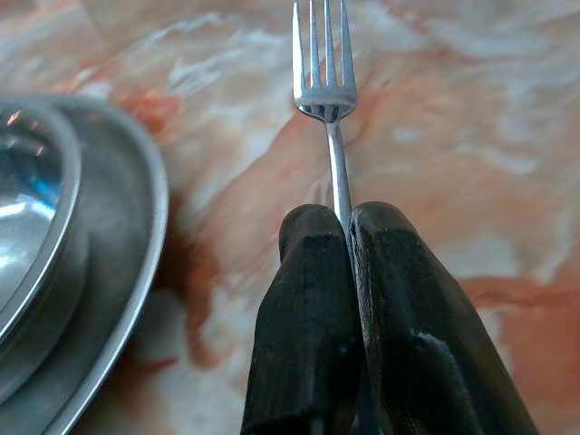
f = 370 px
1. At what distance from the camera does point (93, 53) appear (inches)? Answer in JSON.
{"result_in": 10.7}
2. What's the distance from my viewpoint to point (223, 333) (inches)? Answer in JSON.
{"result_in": 5.2}
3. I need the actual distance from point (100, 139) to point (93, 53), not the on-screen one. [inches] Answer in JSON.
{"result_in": 5.5}
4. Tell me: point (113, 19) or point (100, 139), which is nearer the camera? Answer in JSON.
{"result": "point (100, 139)"}
